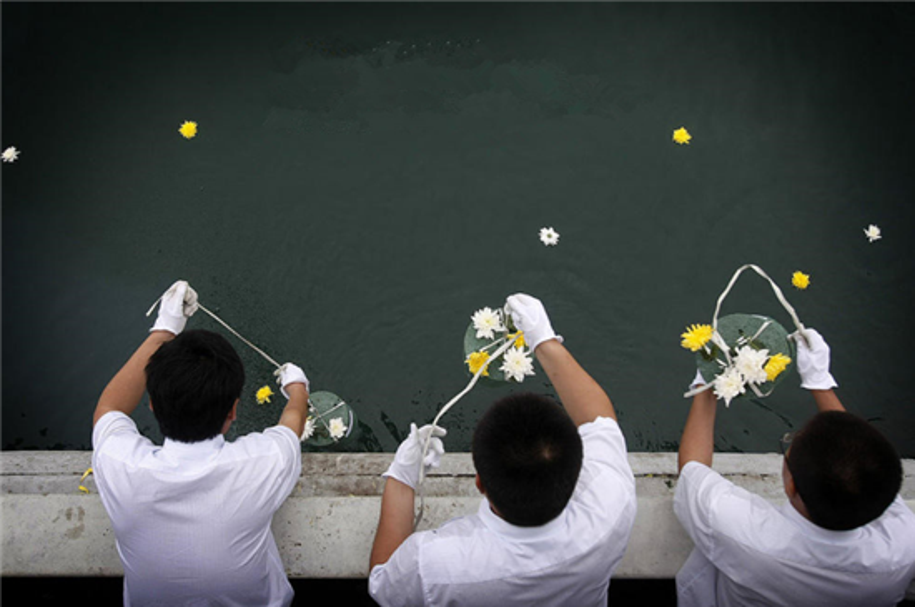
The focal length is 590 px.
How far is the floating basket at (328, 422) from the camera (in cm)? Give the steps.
Endpoints: (326, 390), (326, 446)
True size ≈ 25.0 cm
Size in the image = 446 - 390 = 56 px
Depth = focal length · true size / size in the image = 590 · 25.0 / 56 = 263.4 cm
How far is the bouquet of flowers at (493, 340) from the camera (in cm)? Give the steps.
Endpoints: (502, 307), (502, 381)
True size ≈ 28.2 cm
Size in the image = 381 - 307 = 74 px
Depth = focal length · true size / size in the image = 590 · 28.2 / 74 = 224.8 cm
